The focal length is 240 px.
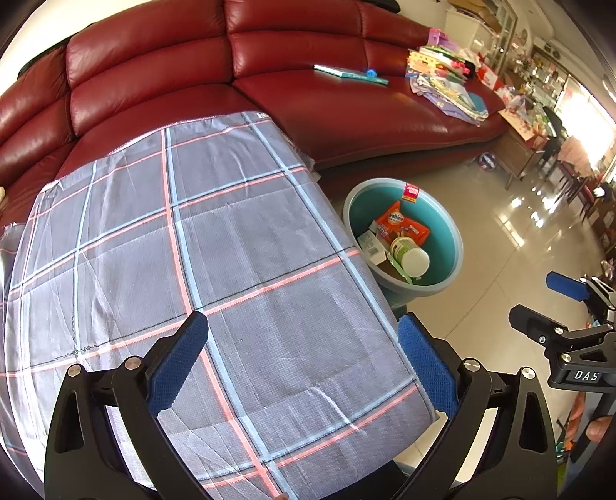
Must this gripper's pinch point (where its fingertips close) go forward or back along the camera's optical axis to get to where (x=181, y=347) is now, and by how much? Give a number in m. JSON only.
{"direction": "back", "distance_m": 0.052}

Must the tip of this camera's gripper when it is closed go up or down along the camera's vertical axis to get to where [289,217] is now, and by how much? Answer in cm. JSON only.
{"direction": "up", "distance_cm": 7.6}

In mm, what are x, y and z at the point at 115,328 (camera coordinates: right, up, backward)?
(-201, -84, -187)

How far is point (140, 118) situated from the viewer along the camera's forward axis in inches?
21.08

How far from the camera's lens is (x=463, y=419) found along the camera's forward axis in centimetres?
3.9

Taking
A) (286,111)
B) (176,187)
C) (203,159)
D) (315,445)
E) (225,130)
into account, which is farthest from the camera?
(286,111)

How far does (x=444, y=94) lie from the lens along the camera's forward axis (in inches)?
30.19

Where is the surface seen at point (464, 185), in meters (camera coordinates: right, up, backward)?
(1.027, 0.411, -1.204)

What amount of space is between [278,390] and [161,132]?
1.551 ft

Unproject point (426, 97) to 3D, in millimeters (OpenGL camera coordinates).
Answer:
(588, 722, -834)

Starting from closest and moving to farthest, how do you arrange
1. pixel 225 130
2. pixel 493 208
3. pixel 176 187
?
pixel 176 187, pixel 225 130, pixel 493 208

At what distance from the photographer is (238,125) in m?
0.390

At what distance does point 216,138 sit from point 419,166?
87.0cm

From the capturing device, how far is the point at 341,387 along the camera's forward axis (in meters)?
0.190

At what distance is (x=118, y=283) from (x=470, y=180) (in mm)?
1774

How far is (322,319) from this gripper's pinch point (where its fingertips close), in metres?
0.101

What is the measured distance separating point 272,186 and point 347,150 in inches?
15.11

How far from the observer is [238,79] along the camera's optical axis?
2.522 ft

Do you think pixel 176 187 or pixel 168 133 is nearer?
pixel 176 187

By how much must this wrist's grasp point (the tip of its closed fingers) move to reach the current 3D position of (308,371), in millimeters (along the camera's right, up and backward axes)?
(7, -75, -66)

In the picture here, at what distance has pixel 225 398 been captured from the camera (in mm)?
174

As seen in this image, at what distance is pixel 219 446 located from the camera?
14.8 centimetres

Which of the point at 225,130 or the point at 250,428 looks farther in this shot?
the point at 225,130

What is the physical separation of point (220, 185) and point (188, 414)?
0.279 m

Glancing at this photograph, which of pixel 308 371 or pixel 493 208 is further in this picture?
pixel 493 208

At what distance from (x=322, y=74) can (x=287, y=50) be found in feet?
0.663

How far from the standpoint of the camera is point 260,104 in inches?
23.91
